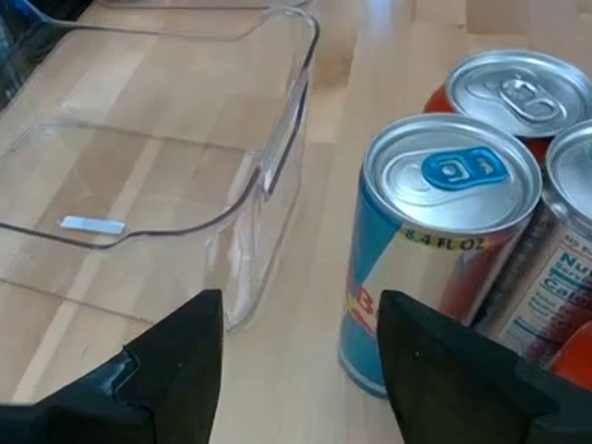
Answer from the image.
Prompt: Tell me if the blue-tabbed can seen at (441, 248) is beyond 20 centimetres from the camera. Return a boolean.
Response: false

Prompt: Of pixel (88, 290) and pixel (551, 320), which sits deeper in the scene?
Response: pixel (88, 290)

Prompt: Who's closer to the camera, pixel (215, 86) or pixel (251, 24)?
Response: pixel (215, 86)

